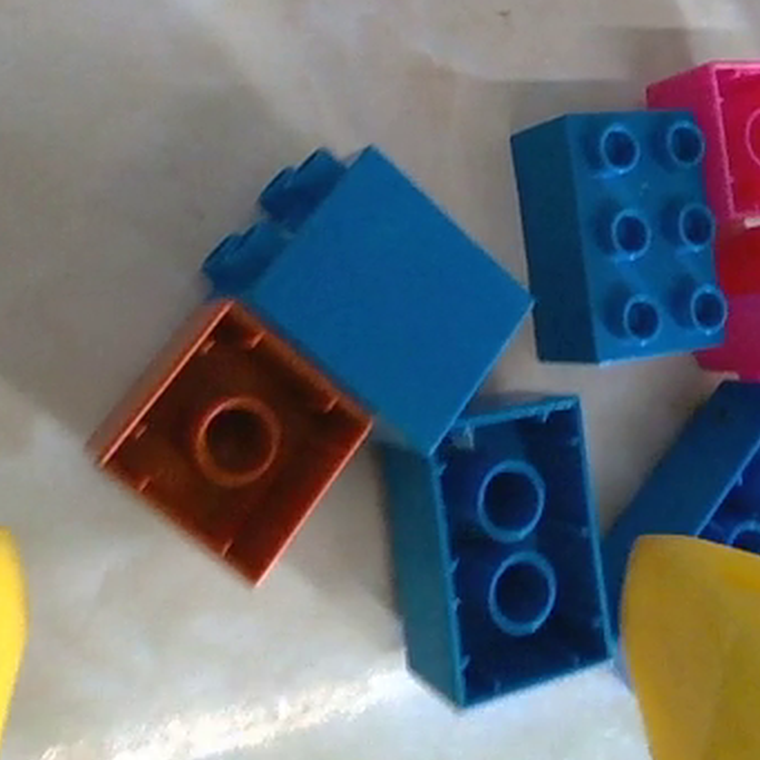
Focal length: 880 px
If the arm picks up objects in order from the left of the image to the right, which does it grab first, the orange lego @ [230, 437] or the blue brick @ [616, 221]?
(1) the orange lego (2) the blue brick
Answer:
1
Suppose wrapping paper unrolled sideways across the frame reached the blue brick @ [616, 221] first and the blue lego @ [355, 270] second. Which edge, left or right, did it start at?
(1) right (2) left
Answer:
1
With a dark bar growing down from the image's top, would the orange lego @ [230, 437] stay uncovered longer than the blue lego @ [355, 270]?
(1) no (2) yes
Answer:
2
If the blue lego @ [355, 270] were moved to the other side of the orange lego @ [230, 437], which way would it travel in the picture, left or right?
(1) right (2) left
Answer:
2
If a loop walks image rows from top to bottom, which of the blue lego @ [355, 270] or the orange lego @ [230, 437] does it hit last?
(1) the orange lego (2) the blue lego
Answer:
1
